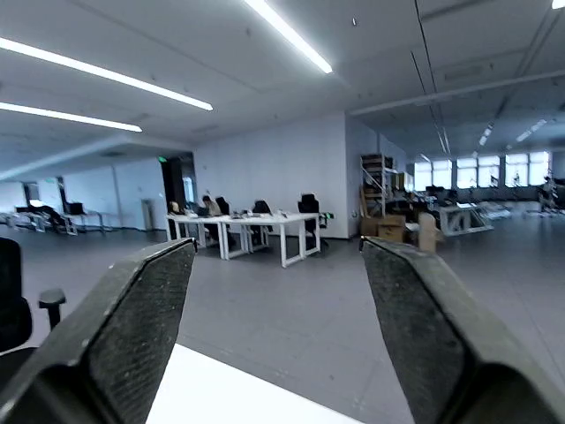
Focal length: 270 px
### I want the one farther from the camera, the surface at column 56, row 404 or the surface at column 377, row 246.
surface at column 377, row 246

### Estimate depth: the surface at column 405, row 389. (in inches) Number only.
3

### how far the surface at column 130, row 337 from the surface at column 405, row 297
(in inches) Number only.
3

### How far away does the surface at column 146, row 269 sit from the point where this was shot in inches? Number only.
3

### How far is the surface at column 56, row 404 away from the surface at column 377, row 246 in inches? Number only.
3

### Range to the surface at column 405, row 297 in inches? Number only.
3

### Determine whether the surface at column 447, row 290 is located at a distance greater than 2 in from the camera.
yes

